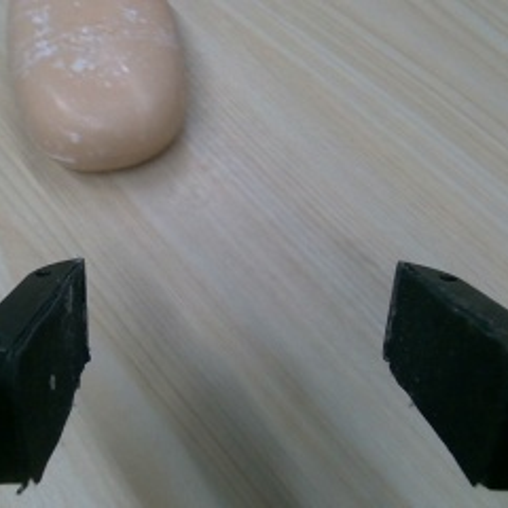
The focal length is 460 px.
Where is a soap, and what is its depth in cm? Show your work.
Position in the image: (96, 79)
Edges: (13, 86), (187, 86)
Span in the image = 187 - 13 = 174 px
Actual span ≈ 5.6 cm
Distance = focal length · actual span / span in the image = 460 · 5.6 / 174 = 14.8 cm
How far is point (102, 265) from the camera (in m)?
0.148
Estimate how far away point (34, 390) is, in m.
0.071
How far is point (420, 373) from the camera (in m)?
0.086
